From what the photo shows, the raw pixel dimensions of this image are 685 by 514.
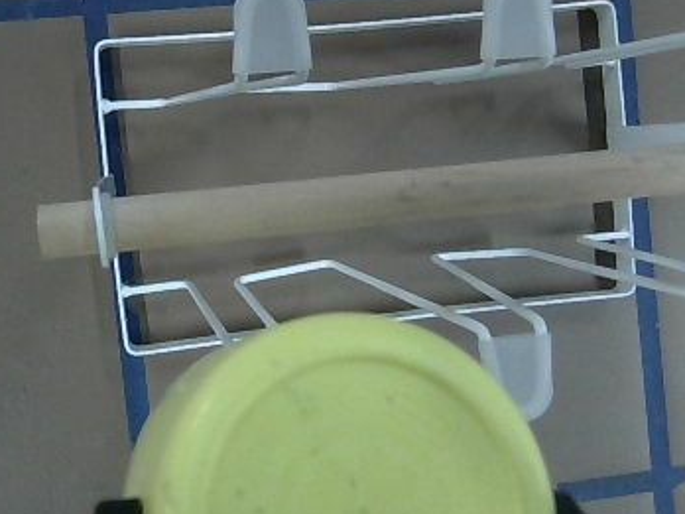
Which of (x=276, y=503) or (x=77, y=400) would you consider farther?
(x=77, y=400)

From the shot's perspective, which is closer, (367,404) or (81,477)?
(367,404)

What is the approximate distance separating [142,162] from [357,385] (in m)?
0.267

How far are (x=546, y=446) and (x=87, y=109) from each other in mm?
259

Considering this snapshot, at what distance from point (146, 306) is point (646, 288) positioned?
0.231 metres

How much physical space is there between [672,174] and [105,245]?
0.480 feet

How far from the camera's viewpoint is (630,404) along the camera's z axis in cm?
44.4

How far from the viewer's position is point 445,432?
0.459 feet

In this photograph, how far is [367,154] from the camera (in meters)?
0.405

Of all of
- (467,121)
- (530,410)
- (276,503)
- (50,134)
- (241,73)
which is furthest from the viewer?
(467,121)

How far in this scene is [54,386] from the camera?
38.7cm

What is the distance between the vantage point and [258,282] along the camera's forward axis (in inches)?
15.75

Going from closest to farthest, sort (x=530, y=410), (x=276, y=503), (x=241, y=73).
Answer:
(x=276, y=503), (x=241, y=73), (x=530, y=410)

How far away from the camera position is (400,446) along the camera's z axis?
138mm

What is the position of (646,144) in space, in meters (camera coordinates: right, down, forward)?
(0.128, -0.048, 0.392)

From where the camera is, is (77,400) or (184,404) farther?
(77,400)

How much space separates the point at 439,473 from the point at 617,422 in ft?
1.078

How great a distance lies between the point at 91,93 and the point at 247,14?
0.163 meters

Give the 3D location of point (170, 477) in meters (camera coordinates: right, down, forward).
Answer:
(-0.025, 0.032, 0.135)

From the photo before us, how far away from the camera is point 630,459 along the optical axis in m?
0.447

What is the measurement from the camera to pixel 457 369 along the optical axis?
14.2 cm

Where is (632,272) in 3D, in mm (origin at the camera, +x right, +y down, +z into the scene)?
(133, 7, 433)

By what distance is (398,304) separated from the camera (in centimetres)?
41.4
